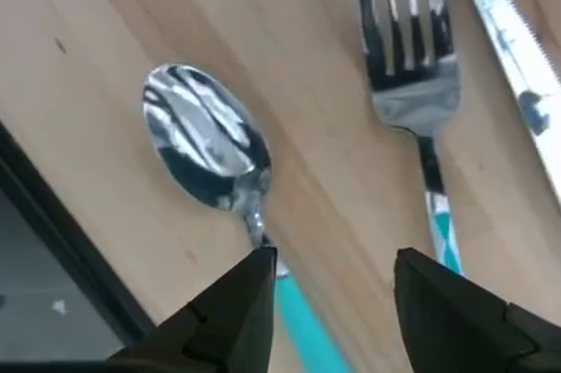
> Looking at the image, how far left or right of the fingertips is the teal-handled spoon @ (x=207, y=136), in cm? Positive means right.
-4.3
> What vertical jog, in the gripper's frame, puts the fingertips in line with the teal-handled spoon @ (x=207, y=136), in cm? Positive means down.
-2.0
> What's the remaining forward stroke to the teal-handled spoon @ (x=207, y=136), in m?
0.060
